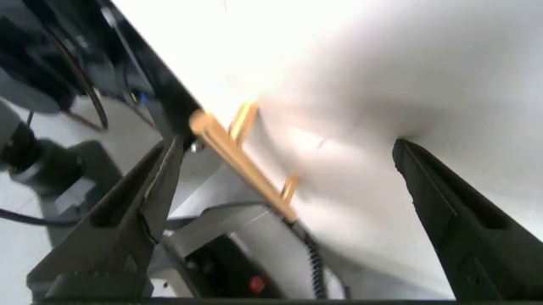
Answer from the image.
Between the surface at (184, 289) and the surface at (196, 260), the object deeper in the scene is the surface at (196, 260).
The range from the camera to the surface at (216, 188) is 94 centimetres.
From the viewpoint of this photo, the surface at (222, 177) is 95 centimetres away.
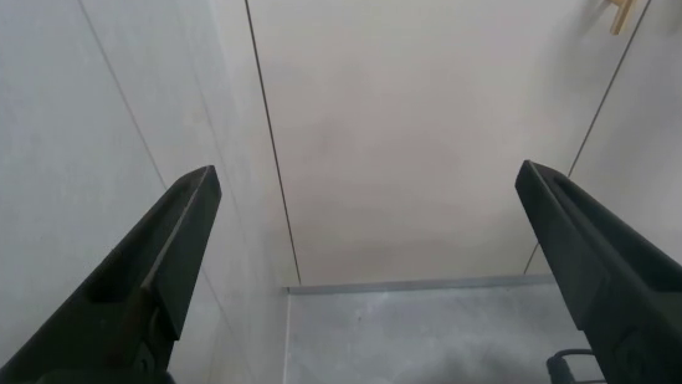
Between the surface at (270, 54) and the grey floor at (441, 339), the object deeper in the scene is the grey floor at (441, 339).
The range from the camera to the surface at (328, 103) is 44 centimetres.
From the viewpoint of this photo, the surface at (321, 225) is 59 centimetres away.
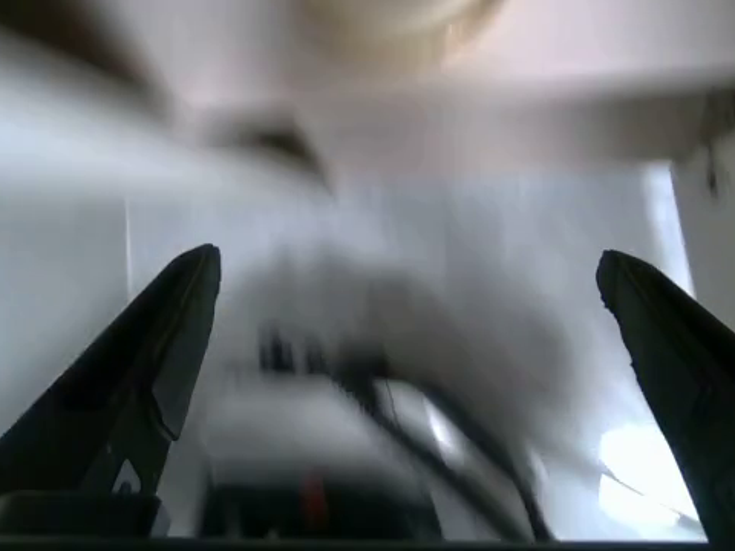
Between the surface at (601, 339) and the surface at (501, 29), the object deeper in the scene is the surface at (601, 339).
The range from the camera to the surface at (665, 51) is 26 centimetres.
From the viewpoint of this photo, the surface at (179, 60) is 34 centimetres away.
